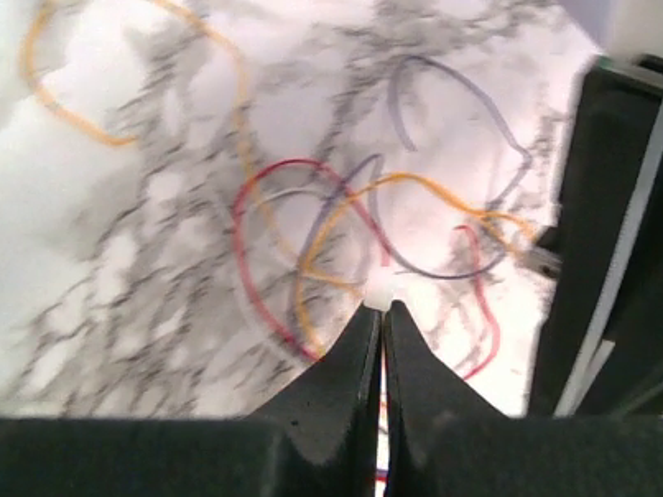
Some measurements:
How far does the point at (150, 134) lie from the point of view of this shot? Approx. 0.310 meters.
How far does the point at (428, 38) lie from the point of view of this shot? Approx. 0.466 meters.
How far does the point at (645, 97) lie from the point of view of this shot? Approx. 0.150 meters.
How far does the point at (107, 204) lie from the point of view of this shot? Approx. 0.283 meters.
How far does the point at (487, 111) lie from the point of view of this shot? Approx. 0.464 meters.
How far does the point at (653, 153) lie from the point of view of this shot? Approx. 0.147 meters.
